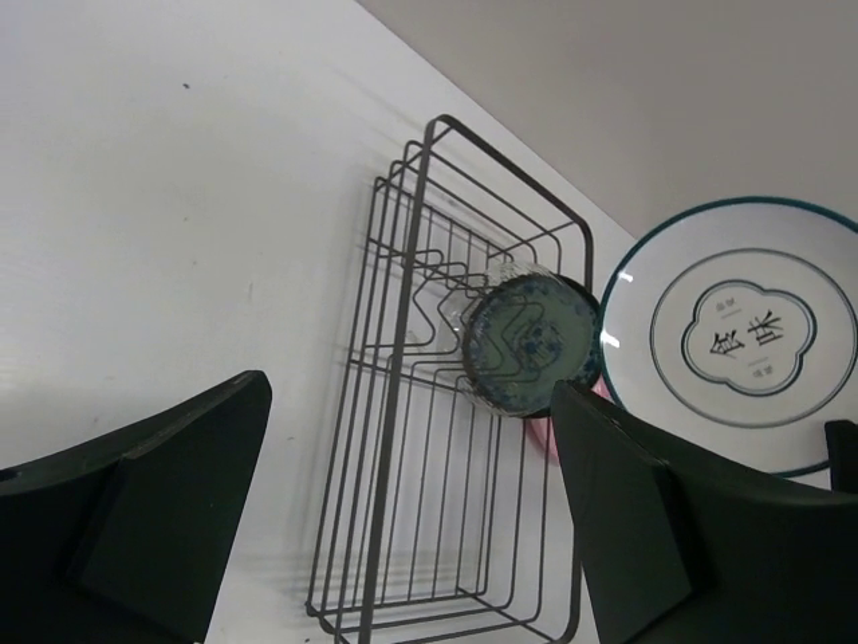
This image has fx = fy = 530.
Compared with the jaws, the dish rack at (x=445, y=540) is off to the right.
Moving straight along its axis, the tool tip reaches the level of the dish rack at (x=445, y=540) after 3 in.
